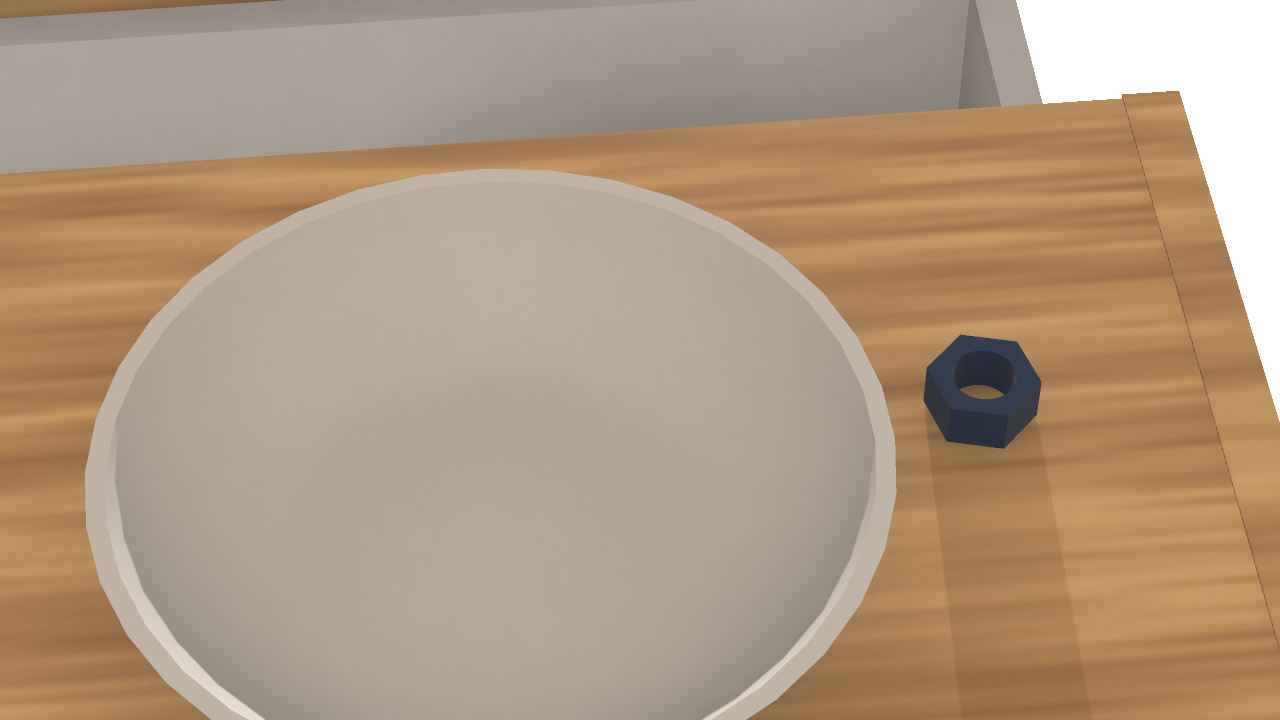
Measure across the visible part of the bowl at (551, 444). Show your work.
True span ~ 12.1 cm
Edge pixels: (91, 444), (894, 444)
Span in the image = 894 - 91 = 803 px
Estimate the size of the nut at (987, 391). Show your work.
True span ~ 1.8 cm
Edge pixels: (925, 384), (1038, 398)
Span in the image = sqrt((1038 - 925)**2 + (398 - 384)**2) = 114 px
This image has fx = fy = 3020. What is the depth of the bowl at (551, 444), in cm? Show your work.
Depth = focal length * true span / span in the image = 3020 * 12.1 / 803 = 45.5 cm
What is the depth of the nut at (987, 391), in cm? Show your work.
Depth = focal length * true span / span in the image = 3020 * 1.8 / 114 = 47.7 cm
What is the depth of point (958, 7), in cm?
60.2
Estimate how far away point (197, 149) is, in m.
0.61
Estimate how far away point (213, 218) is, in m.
0.52
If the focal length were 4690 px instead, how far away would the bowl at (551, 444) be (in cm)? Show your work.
Depth = focal length * true span / span in the image = 4690 * 12.1 / 803 = 70.7 cm
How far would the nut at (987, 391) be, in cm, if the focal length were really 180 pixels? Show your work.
Depth = focal length * true span / span in the image = 180 * 1.8 / 114 = 2.8 cm
